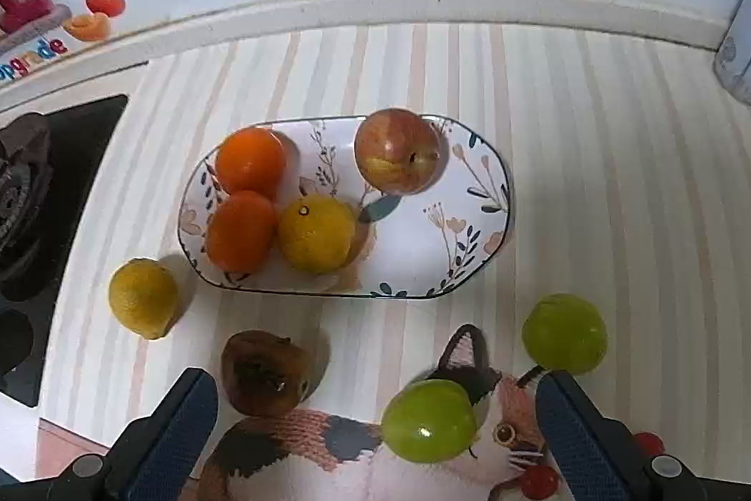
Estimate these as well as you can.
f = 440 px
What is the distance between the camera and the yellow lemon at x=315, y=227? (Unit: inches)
12.1in

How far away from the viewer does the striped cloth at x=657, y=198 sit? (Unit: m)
0.331m

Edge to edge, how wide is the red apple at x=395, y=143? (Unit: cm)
6.4cm

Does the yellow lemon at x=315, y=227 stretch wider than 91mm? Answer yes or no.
no

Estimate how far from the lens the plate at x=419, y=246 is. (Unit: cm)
34.5cm

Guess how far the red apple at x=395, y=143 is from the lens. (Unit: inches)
12.2in

